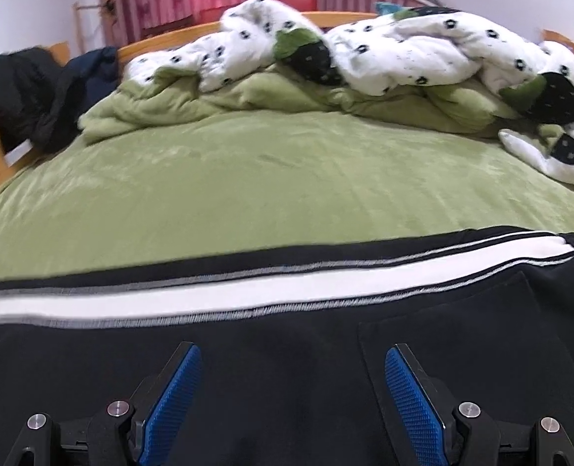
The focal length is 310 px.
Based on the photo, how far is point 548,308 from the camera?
7.43 inches

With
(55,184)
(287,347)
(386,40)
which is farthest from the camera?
(55,184)

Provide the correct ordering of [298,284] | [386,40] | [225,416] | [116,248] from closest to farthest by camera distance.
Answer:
[225,416]
[298,284]
[116,248]
[386,40]

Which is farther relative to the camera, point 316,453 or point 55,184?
point 55,184

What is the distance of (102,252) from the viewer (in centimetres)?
34.3

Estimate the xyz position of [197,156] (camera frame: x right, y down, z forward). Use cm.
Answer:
(-16.4, -14.4, 53.4)

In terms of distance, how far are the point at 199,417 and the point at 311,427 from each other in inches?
2.96

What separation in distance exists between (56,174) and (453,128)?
0.975 metres

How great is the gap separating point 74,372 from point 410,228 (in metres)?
0.370

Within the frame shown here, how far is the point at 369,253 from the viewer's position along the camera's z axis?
0.881 ft

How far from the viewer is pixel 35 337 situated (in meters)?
0.213

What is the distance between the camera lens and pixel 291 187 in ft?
1.362

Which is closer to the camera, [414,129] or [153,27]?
[414,129]

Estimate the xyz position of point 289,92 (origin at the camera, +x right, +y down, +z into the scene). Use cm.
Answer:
(0.4, -33.2, 66.6)

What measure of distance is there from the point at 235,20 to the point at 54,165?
63.8 cm

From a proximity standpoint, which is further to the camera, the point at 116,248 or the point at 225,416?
the point at 116,248

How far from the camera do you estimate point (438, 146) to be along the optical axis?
0.518 m

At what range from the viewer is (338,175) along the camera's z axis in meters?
0.433

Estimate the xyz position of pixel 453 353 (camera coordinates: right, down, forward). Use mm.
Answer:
(126, 88, 192)

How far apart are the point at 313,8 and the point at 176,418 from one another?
7.677 ft

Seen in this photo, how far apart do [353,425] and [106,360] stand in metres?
0.196

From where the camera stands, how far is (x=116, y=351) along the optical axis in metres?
0.209

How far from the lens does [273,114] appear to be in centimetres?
68.0
